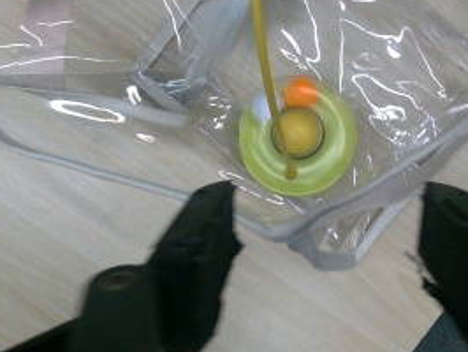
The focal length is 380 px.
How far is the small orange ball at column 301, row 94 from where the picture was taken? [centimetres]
27.6 centimetres

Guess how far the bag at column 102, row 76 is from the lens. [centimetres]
30.5 centimetres

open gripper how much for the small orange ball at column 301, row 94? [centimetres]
2.4 centimetres

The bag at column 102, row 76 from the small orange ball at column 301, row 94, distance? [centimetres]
16.3 centimetres

